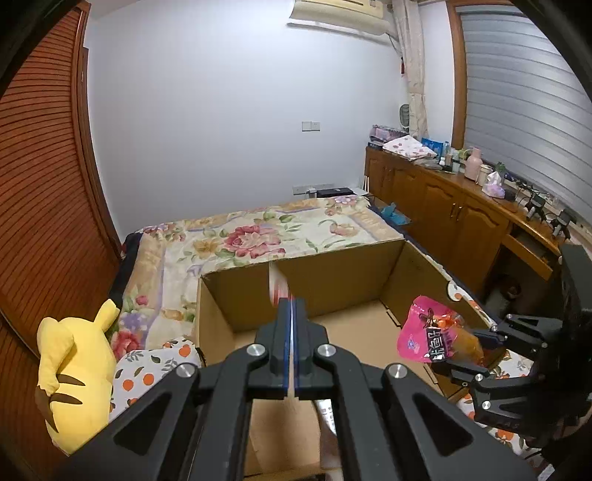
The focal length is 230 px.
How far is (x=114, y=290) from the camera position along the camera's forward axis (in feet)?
1.969

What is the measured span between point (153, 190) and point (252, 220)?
3.765ft

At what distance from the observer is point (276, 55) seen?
1367 mm

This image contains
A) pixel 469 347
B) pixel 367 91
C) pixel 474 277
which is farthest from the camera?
pixel 367 91

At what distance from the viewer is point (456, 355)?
135mm

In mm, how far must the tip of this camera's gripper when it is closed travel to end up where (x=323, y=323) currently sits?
243

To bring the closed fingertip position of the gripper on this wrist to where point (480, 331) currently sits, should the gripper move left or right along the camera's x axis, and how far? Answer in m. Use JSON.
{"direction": "right", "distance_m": 0.173}

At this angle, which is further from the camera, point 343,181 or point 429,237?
point 343,181

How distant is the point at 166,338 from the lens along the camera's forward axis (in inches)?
22.04

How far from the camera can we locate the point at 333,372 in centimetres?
7.1

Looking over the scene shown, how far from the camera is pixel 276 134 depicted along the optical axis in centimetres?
176.8

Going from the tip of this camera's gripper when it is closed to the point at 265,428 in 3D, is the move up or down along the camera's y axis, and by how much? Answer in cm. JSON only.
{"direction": "down", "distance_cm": 18.8}

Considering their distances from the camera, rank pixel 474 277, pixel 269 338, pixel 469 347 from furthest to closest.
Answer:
pixel 474 277, pixel 469 347, pixel 269 338

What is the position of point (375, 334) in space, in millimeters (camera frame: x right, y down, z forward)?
(129, 142, 328)

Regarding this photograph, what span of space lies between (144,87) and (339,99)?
66.37 inches

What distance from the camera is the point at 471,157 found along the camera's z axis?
46.22 inches

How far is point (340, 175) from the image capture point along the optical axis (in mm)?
2154

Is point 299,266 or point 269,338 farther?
point 299,266

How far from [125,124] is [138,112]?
0.149m

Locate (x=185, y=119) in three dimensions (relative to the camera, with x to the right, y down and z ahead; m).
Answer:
(-0.865, -1.006, 1.460)

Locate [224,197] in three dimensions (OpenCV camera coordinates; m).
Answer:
(-0.625, -0.431, 1.935)

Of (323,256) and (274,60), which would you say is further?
(274,60)

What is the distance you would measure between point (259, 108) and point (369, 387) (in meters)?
1.958

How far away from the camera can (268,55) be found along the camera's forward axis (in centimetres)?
135.3

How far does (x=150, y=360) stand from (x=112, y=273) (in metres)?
0.863

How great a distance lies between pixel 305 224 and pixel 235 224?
374 millimetres

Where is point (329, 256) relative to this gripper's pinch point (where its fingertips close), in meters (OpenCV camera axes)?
(0.047, -0.020, 0.176)
